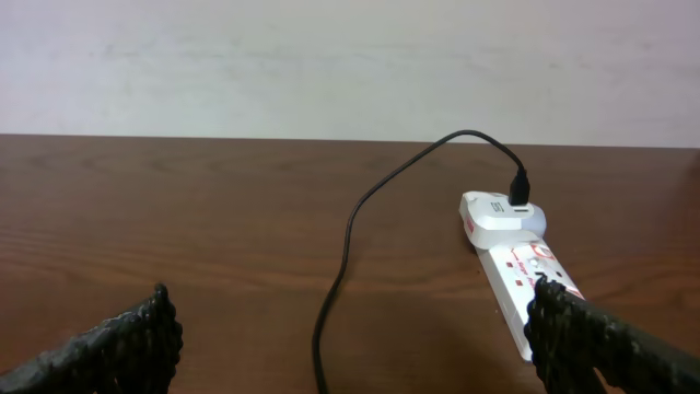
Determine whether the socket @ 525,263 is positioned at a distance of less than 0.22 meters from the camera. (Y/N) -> N.
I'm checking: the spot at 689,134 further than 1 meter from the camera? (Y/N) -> N.
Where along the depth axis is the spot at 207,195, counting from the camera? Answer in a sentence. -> From the lens, the spot at 207,195 is about 0.466 meters away.
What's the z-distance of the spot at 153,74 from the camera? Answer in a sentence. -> The photo places the spot at 153,74 at a depth of 0.574 meters.
